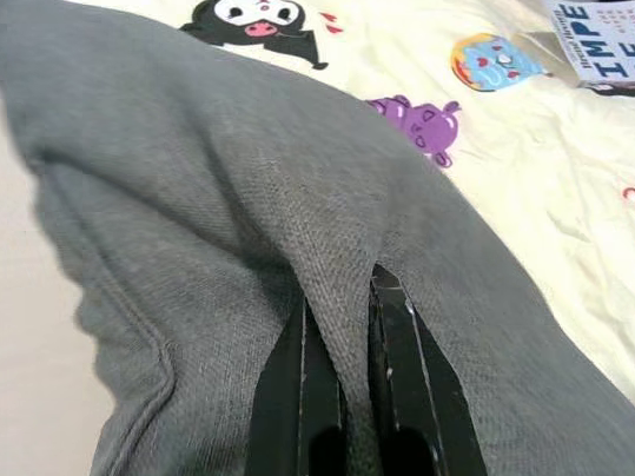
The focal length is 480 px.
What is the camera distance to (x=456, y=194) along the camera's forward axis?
6.98 inches

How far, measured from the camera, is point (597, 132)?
1.678ft

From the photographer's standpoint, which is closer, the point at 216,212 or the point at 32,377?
the point at 216,212

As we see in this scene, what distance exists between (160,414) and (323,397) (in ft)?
0.163

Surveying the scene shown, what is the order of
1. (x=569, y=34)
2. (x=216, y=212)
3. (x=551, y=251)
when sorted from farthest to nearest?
(x=569, y=34), (x=551, y=251), (x=216, y=212)

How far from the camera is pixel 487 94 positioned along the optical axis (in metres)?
0.561

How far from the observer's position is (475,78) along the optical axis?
586 mm

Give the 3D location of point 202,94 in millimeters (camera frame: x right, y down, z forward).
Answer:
(-34, -42, 142)

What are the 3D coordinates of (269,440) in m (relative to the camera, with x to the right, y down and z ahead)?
(-0.007, 0.028, 0.067)

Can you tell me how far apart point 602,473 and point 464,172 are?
392 millimetres

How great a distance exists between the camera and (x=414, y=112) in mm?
532

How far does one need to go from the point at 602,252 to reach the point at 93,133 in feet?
1.295

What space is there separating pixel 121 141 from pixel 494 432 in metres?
0.127

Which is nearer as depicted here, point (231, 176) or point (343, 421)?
point (343, 421)

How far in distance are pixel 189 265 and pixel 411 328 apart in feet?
0.217

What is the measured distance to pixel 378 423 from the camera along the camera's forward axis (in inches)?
2.90

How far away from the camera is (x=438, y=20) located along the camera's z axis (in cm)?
67.6

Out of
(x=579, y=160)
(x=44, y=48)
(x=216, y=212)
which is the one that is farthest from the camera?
(x=579, y=160)

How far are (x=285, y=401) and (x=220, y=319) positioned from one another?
0.158 ft

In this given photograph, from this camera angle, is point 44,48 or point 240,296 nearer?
point 240,296

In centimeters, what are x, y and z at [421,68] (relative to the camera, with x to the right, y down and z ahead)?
(12.8, -20.8, 59.6)

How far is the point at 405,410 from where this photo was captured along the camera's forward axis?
69 mm

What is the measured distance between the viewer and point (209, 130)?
0.130m
